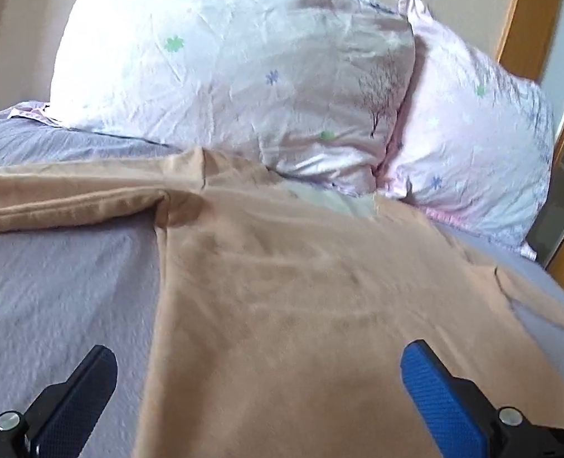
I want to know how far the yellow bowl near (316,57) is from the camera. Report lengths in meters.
The camera can't see the yellow bowl from here.
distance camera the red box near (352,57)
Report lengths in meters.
I can't see the red box here.
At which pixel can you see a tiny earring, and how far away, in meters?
I'd need a view that shows the tiny earring, and this one doesn't.
Is the separation between the tan long-sleeved garment near (295,308) and the camera under 0.1 m? Write 1 for yes and 0 for no.
0
